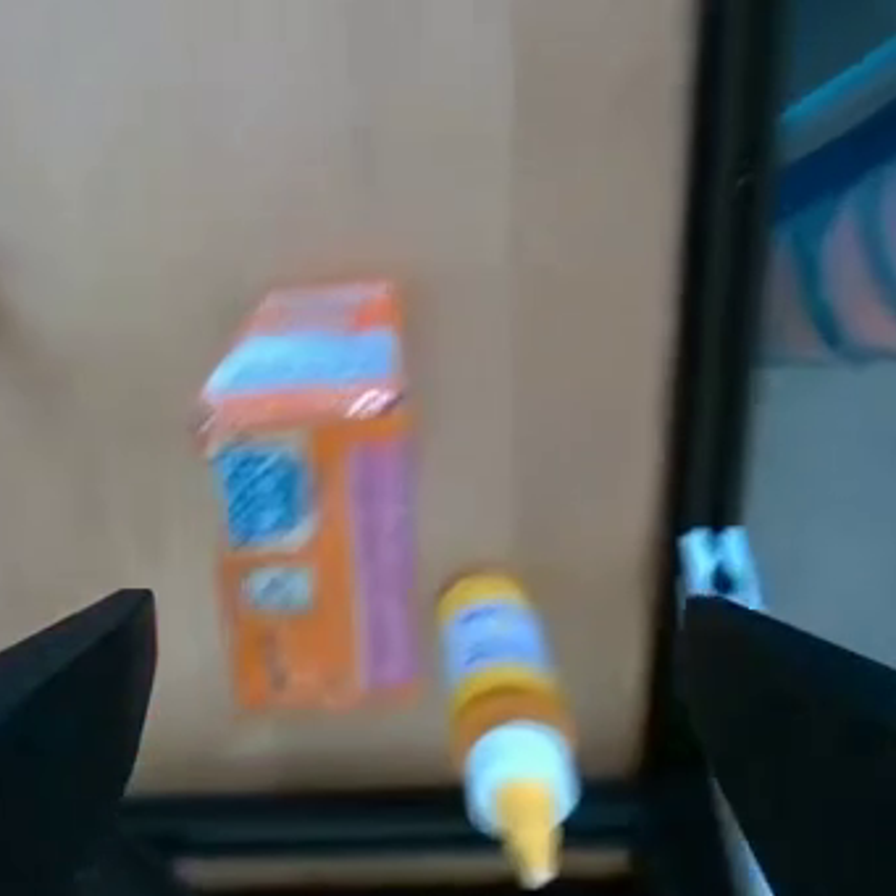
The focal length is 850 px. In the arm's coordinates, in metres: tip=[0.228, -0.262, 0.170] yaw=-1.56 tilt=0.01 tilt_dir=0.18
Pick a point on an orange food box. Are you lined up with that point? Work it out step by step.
Orange food box: at (316, 495)
Spot straight below the gripper: (392, 493)
Error right in the image ≈ -0.014 m
Error up in the image ≈ 0.000 m
Image right, in the arm's axes = (cos(yaw), sin(yaw)) = (cos(-1.56), sin(-1.56)) = (0.011, -1.000)
Image up, in the arm's axes = (-sin(yaw), cos(yaw)) = (1.000, 0.011)
Move = error right × image right + error up × image up = -0.014 × (0.011, -1.000) + 0.000 × (1.000, 0.011) = (0.000, 0.014) m
New position = tip + move = (0.228, -0.262) + (0.000, 0.014) = (0.228, -0.248) m
Distance to move = √(0.000² + 0.014²) = 0.014 m
Lined up (within 0.02 m)? 0.014 < 0.02, so yes
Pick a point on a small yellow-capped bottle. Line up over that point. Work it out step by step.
Small yellow-capped bottle: at (500, 716)
Spot straight below the gripper: (392, 493)
Error right in the image ≈ 0.034 m
Error up in the image ≈ -0.084 m
Image right, in the arm's axes = (cos(yaw), sin(yaw)) = (cos(-1.56), sin(-1.56)) = (0.011, -1.000)
Image up, in the arm's axes = (-sin(yaw), cos(yaw)) = (1.000, 0.011)
Move = error right × image right + error up × image up = 0.034 × (0.011, -1.000) + (-0.084) × (1.000, 0.011) = (-0.084, -0.035) m
New position = tip + move = (0.228, -0.262) + (-0.084, -0.035) = (0.144, -0.297) m
Distance to move = √((-0.084)² + (-0.035)²) = 0.091 m
Lined up before moving (within 0.02 m)? 0.091 ≥ 0.02, so no
